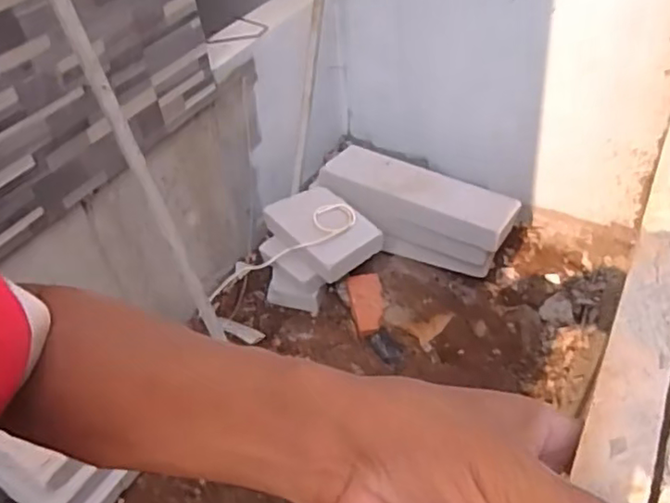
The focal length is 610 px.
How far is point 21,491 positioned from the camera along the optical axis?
1.254 m

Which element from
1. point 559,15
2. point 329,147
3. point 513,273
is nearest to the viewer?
point 559,15

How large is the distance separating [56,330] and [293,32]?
149.5 cm

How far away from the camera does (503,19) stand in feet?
5.087

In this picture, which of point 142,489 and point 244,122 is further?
point 244,122

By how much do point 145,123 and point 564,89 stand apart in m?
1.081

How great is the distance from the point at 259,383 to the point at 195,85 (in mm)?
1348

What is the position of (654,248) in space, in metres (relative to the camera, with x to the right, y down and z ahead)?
(0.169, -0.002, 0.305)

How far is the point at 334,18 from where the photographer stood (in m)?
1.829

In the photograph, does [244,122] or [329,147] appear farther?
[329,147]

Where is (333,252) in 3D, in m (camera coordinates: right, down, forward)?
(-0.001, 0.002, 1.690)

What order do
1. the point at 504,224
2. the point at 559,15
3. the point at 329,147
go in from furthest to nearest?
the point at 329,147, the point at 504,224, the point at 559,15

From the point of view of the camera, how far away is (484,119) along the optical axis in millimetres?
1804

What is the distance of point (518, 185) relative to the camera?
1871 millimetres

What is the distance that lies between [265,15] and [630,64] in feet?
3.208

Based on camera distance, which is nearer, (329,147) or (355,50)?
(355,50)

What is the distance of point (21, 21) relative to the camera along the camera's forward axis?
1073 millimetres

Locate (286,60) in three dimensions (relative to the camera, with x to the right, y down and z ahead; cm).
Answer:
(-13.0, -53.4, 171.7)

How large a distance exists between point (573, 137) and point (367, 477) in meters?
1.663

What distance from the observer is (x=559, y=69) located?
5.147 ft

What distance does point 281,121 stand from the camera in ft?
6.009

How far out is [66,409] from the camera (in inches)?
12.72

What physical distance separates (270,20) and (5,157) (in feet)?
2.725
